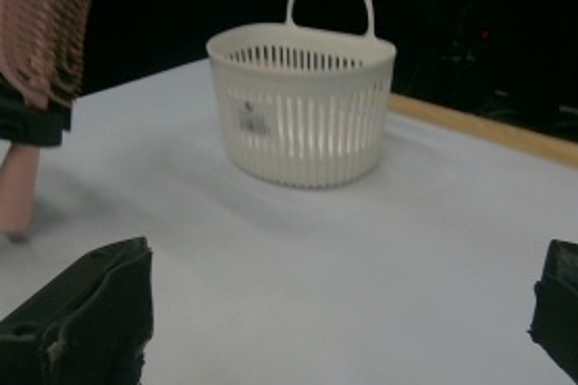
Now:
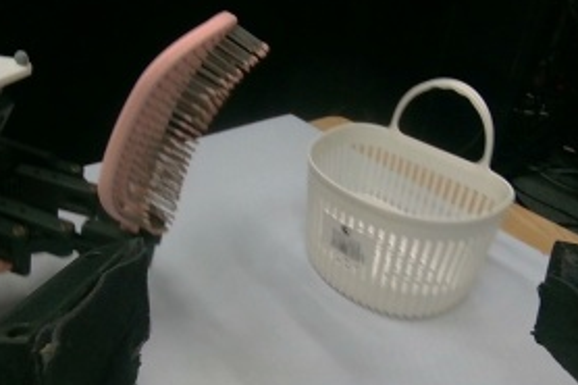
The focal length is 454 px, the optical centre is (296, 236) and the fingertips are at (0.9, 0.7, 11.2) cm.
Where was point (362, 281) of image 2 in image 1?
[274, 157]
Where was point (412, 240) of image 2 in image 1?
[306, 99]
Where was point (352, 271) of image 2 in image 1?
[263, 149]
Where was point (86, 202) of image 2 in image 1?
out of view
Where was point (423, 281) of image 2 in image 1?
[327, 144]
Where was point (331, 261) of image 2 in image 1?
[244, 145]
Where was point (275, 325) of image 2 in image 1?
[200, 209]
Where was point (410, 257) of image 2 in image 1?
[309, 118]
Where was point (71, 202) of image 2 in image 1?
out of view
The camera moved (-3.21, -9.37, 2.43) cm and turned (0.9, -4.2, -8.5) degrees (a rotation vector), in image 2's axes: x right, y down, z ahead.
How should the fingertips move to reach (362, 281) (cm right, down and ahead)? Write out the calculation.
Same point in image 1: (274, 157)
Lens distortion: small
Without the rotation = (274, 157) rotated by (-0.9, 4.2, 8.5) degrees = (319, 164)
Parallax in y = 164 - 281 = -117 px
Pixels from centre = 164 - 236 = -72 px
Depth = (focal length × move down - pixels from centre × move ahead) / parallax = (454 × (-9.37) - (-72) × 2.43) / (-117) = (-4253.98 - (-174.96)) / (-117) = -4079.02 / (-117) = 34.9 cm
Right of the camera = (x - centre x) × depth / focal length = (362 - 296) × 34.9 / 454 = 5.1 cm
Down from the camera = (y - centre y) × depth / focal length = (281 - 236) × 34.9 / 454 = 3.5 cm
From the fingertips = (right, down, depth) - fingertips = (5.1, 3.5, 34.9) - (0.9, 0.7, 11.2) = (4.2, 2.8, 23.7) cm
Would the fingertips close on that exact spot? no
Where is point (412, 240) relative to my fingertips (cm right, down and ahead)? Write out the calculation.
Same point in image 1: (306, 99)
Lens distortion: small
Without the rotation = (306, 99) rotated by (-0.9, 4.2, 8.5) degrees = (359, 111)
Parallax in y = 111 - 240 = -129 px
Pixels from centre = 111 - 236 = -125 px
Depth = (focal length × move down - pixels from centre × move ahead) / parallax = (454 × (-9.37) - (-125) × 2.43) / (-129) = (-4253.98 - (-303.75)) / (-129) = -3950.23 / (-129) = 30.6 cm
Right of the camera = (x - centre x) × depth / focal length = (412 - 296) × 30.6 / 454 = 7.8 cm
Down from the camera = (y - centre y) × depth / focal length = (240 - 236) × 30.6 / 454 = 0.3 cm
From the fingertips = (right, down, depth) - fingertips = (7.8, 0.3, 30.6) - (0.9, 0.7, 11.2) = (6.9, -0.4, 19.4) cm
Would the fingertips close on that exact spot? no
